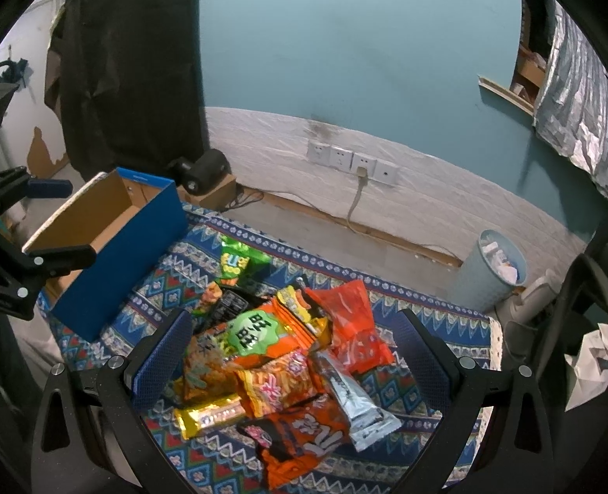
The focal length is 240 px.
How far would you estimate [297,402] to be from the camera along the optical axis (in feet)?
0.682

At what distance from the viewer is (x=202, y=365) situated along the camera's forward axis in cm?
21.7

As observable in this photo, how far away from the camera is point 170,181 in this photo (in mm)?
347

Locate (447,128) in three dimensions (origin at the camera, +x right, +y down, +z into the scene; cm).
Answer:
(43.3, -35.1, 56.3)

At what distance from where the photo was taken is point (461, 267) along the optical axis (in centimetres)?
70.9

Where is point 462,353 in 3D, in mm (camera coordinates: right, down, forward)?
(244, 163, 285)

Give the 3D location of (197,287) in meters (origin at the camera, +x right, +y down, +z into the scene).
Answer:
(-0.162, 0.062, 0.341)

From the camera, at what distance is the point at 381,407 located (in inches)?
10.07

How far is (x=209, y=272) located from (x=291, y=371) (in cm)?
21.8

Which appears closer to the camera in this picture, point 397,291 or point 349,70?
point 397,291

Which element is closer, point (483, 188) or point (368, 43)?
point (368, 43)

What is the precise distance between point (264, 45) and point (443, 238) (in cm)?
94.5

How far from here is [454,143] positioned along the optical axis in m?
0.584

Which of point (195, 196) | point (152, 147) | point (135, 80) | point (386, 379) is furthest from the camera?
point (195, 196)

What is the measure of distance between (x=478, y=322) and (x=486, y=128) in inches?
22.49

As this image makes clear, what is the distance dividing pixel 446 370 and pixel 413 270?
0.872 m

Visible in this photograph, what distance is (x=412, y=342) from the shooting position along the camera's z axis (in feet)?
0.290

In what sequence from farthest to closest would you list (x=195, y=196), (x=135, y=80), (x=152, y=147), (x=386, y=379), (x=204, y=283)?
(x=195, y=196)
(x=152, y=147)
(x=135, y=80)
(x=204, y=283)
(x=386, y=379)

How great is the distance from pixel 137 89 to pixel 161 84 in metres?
0.101

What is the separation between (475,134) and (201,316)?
81.5cm

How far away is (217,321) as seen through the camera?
27.0 centimetres

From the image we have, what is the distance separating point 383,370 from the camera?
29.2 cm
